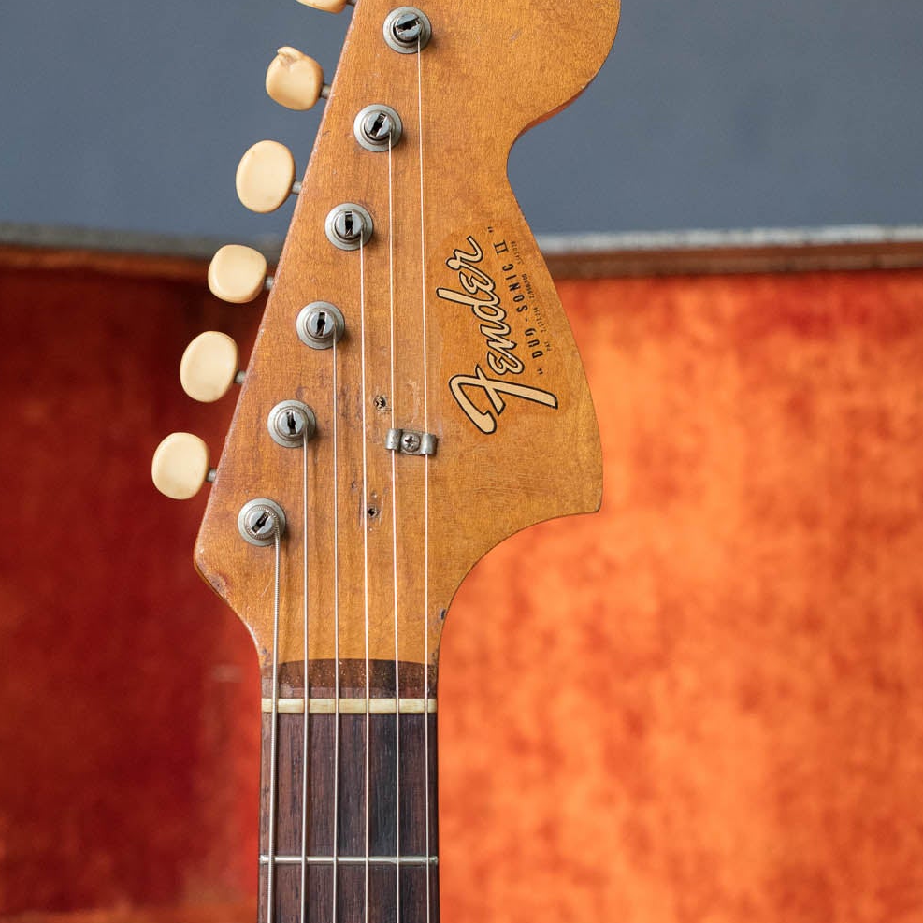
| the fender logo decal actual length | 4.5 centimeters |
